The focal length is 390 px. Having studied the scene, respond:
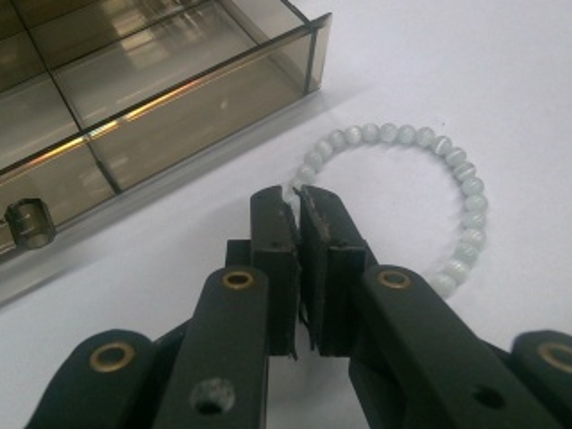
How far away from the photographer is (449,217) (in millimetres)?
119

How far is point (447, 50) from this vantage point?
0.153 metres

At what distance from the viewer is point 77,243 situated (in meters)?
0.112

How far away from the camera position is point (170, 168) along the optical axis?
0.125m

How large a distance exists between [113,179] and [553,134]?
0.463 feet

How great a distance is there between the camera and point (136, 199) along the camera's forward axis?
119mm

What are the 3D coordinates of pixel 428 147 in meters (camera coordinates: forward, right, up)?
(0.131, 0.046, 0.022)

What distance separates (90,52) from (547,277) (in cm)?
17.4

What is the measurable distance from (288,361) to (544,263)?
0.247ft

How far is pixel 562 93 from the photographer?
0.143 meters

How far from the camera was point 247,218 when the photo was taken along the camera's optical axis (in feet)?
0.383

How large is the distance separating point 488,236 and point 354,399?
60mm

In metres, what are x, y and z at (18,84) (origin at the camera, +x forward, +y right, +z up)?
(0.142, -0.104, 0.051)

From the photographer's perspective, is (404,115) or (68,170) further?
(404,115)

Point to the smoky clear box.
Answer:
(54,92)

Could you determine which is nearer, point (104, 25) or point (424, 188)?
point (424, 188)

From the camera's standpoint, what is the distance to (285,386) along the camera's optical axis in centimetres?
9.4

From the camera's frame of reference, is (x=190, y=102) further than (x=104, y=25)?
No
